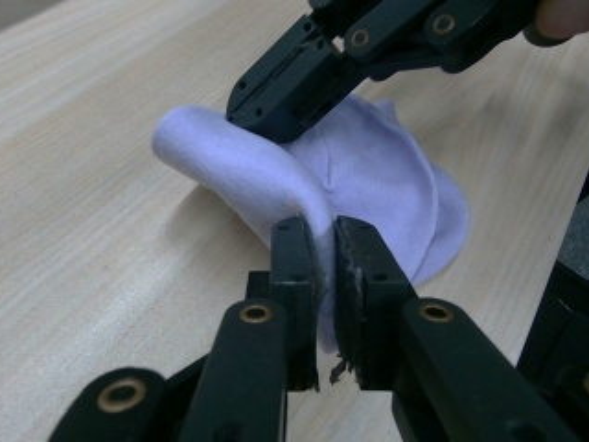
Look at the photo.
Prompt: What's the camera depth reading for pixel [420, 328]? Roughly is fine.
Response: About 6 centimetres

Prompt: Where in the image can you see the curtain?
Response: Curtain not found

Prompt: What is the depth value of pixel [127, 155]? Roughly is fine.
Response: About 15 centimetres

